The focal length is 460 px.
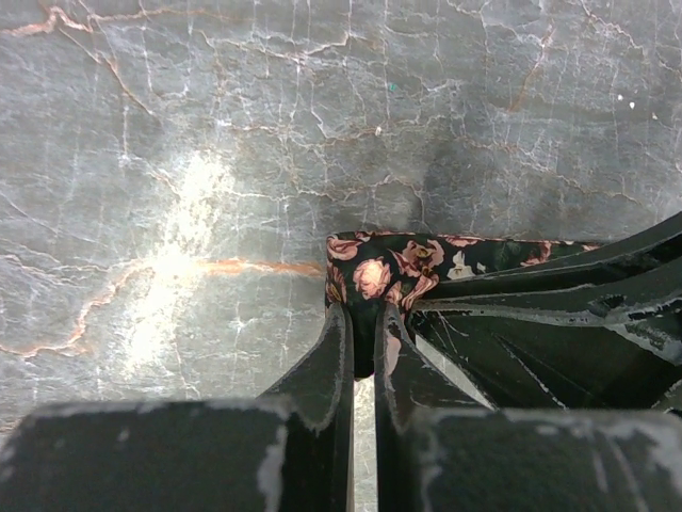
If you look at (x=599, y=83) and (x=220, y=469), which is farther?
(x=599, y=83)

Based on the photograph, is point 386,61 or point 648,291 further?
point 386,61

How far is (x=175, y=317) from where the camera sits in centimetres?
19.4

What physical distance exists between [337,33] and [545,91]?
0.310ft

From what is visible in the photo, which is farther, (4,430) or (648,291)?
(4,430)

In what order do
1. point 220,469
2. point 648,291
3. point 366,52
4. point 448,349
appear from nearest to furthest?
point 220,469
point 648,291
point 448,349
point 366,52

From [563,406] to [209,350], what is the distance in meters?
0.138

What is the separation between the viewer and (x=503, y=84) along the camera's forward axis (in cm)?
19.6

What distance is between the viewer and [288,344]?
20.1cm

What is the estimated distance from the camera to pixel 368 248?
134 mm

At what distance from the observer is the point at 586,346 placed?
12.4 centimetres

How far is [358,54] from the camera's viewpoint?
7.35 inches

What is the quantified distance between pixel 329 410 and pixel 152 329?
14.4cm

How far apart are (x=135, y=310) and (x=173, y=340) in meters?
0.019

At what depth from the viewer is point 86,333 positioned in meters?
0.190

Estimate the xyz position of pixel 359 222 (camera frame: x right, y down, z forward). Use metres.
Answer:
(0.008, -0.014, 0.197)

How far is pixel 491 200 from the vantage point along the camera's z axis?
7.99 inches

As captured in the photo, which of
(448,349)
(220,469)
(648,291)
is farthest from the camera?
(448,349)

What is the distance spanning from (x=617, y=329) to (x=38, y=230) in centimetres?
19.9

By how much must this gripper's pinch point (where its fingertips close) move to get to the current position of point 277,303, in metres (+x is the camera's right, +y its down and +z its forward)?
(-0.035, 0.001, 0.049)

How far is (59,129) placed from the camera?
0.583 feet

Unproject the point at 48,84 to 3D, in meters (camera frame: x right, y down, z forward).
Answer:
(-0.107, -0.063, 0.175)

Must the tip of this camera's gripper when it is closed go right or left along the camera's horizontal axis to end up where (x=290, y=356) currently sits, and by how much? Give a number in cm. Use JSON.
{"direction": "left", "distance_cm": 3.0}

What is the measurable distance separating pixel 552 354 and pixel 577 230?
99 millimetres

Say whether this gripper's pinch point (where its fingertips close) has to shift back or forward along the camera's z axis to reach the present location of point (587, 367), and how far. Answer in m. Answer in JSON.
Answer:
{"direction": "back", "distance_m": 0.022}

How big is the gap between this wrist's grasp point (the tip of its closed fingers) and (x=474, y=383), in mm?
50

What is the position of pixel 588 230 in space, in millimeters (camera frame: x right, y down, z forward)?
(118, -12, 211)
